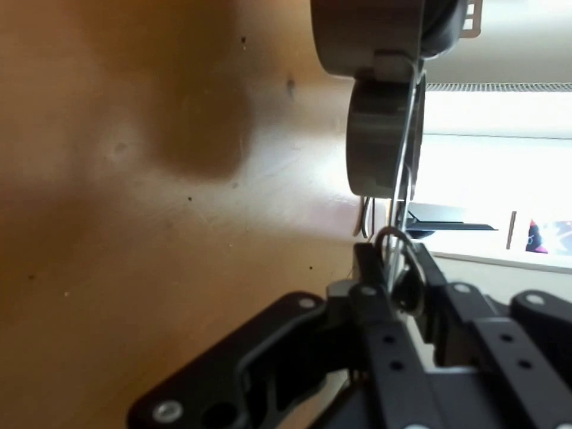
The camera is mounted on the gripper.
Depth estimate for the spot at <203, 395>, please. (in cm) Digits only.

9

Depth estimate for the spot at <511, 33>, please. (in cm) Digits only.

197

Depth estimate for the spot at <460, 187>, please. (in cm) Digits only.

173

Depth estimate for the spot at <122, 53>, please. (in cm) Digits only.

14

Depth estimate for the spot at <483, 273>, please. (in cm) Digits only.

67

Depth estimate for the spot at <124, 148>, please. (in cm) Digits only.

14

